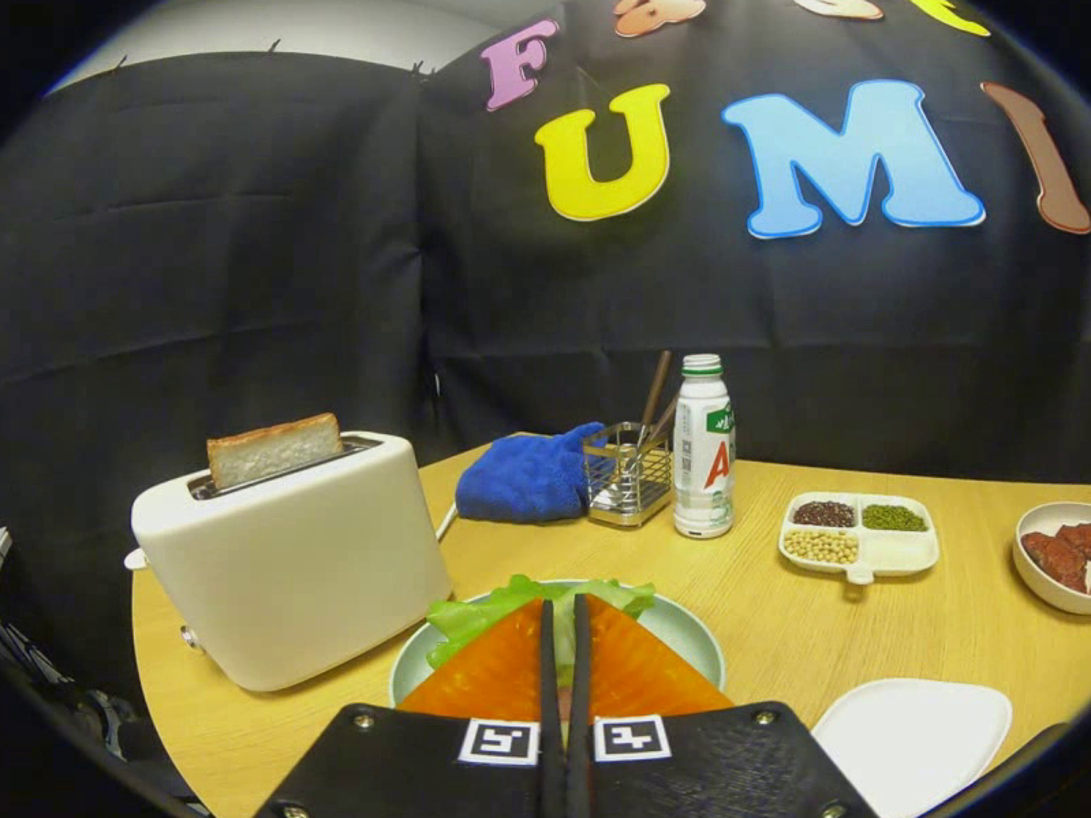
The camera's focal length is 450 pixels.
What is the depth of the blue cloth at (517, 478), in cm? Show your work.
Physical size ~ 16.0 cm
Opposite edges: (457, 487), (584, 469)
Apparent size = sqrt((584 - 457)**2 + (487 - 469)**2) = 128 px
Depth = focal length * physical size / apparent size = 450 * 16.0 / 128 = 56.2 cm
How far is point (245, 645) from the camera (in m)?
0.198
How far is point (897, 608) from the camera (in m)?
0.255
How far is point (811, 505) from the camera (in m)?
0.445
